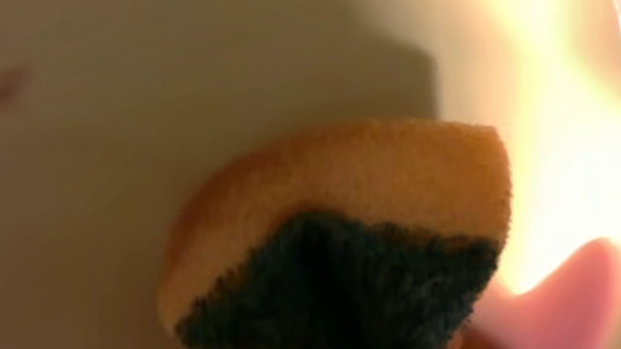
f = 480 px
Question: the spot at pixel (410, 209) further than 11 cm from cam
Answer: no

Question: In this picture, how far from the camera is the spot at pixel (397, 90)? Answer in a sentence.
Answer: The estimated depth of the spot at pixel (397, 90) from the camera is 9.2 cm.

Question: What is the direct line distance between the spot at pixel (120, 218) and the spot at pixel (80, 21)? Answer in a sentence.
Answer: The spot at pixel (80, 21) lies at a distance from the spot at pixel (120, 218) of about 2.9 cm.

Question: depth from camera for the spot at pixel (120, 218)
Answer in a sentence.
Answer: The spot at pixel (120, 218) is at a depth of 7.7 cm.

Question: please estimate depth for the spot at pixel (446, 308)
Answer in a sentence.
Answer: From where the picture was taken, the spot at pixel (446, 308) is about 7.1 cm away.

Question: Tell me the distance from the camera to the spot at pixel (195, 33). Answer in a sentence.
Answer: The range from the camera to the spot at pixel (195, 33) is 7.6 cm.

